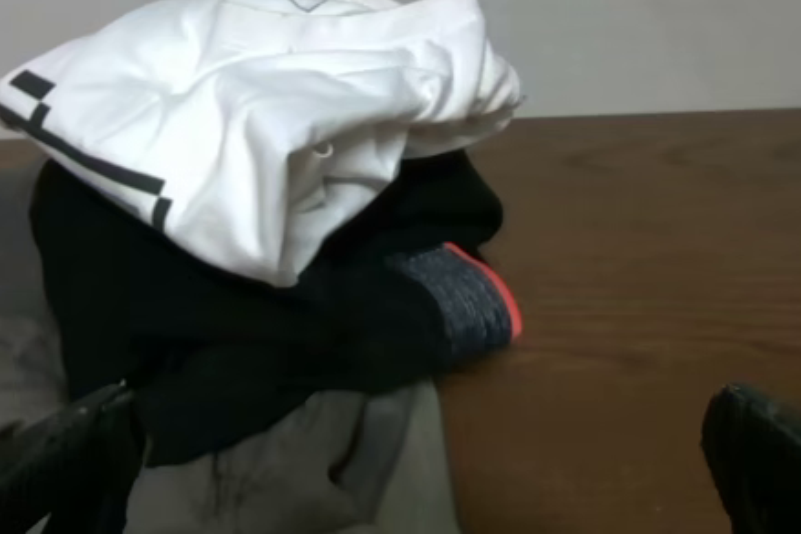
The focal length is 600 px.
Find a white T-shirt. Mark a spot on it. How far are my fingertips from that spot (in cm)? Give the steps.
Where the fingertips would meet: pixel (421, 415), depth ≈ 9.5 cm
White T-shirt: pixel (258, 94), depth ≈ 22.1 cm
Forward = object depth − fingertip depth = 22.1 − 9.5 = 12.6 cm
Right of the fingertips ≈ -6.2 cm
Down from the fingertips ≈ -7.5 cm
Straight-line distance = √(forward² + right² + down²) = √(12.6² + (-6.2)² + (-7.5)²) = 15.9 cm
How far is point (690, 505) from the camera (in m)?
0.261
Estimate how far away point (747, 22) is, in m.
0.596
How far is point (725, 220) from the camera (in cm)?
45.6
